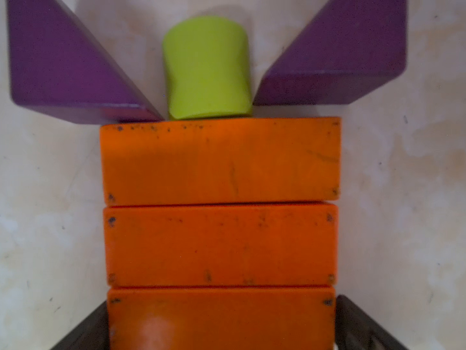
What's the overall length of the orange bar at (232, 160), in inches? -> around 3.5 inches
